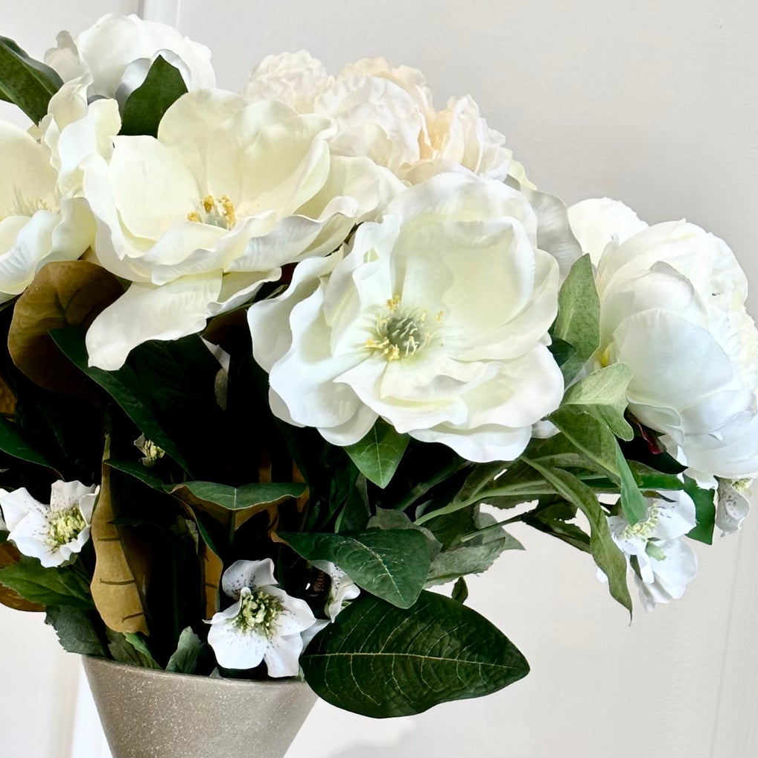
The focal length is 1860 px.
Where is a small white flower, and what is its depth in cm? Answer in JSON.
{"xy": [660, 548], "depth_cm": 106.4}
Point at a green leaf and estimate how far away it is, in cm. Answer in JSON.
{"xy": [409, 657], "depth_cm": 101.7}
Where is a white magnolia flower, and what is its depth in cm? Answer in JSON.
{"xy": [206, 207], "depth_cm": 100.3}
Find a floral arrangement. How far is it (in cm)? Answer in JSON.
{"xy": [277, 360], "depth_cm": 95.0}
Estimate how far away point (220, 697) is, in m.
1.06
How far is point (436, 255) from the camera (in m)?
0.96
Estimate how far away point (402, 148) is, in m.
1.01
